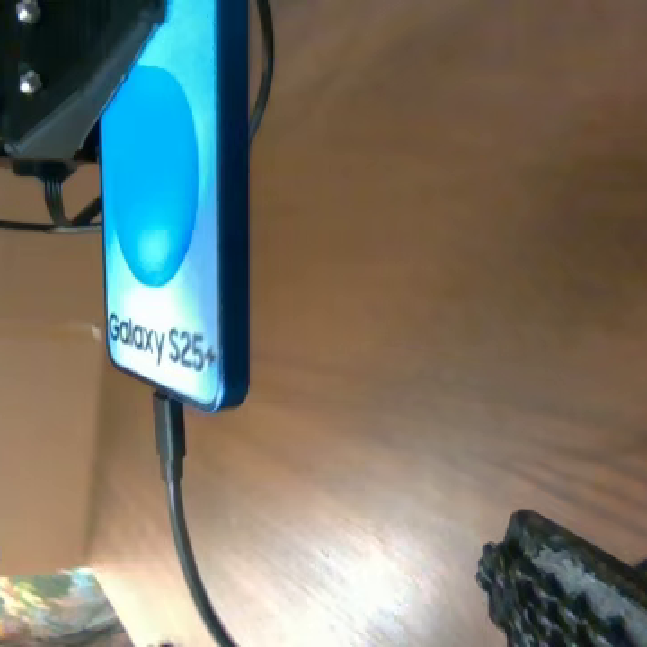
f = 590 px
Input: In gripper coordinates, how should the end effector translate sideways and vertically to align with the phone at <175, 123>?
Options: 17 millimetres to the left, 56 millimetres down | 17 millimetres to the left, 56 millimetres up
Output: 17 millimetres to the left, 56 millimetres up
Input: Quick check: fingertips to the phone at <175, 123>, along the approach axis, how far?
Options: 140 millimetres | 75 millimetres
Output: 75 millimetres
